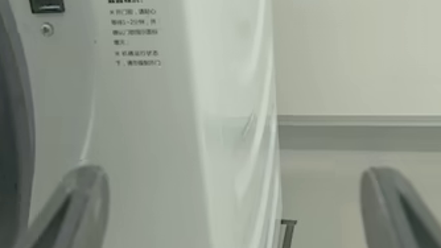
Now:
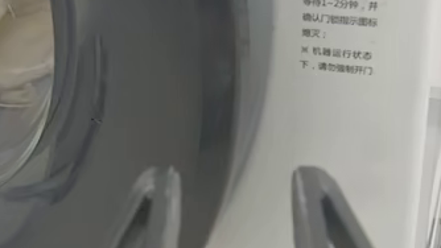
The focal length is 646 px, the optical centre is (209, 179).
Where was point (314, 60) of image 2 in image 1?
[124, 59]
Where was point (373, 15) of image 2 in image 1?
[154, 27]
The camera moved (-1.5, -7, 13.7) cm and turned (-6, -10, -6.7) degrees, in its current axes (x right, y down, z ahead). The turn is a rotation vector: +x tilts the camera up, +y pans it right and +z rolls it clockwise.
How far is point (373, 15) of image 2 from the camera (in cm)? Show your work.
Match in image 1: (154, 27)
Lens distortion: small
With the camera's turn undone = (154, 27) rotated by (6, 10, 6.7) degrees = (290, -46)
Parallax in x = 290 - 373 = -83 px
Pixels from centre = 290 - 209 = 81 px
Depth = (focal length * move right - pixels from centre * move ahead) / parallax = (646 * (-1.5) - 81 * 13.7) / (-83) = (-969 - 1109.7) / (-83) = -2078.7 / (-83) = 25.0 cm
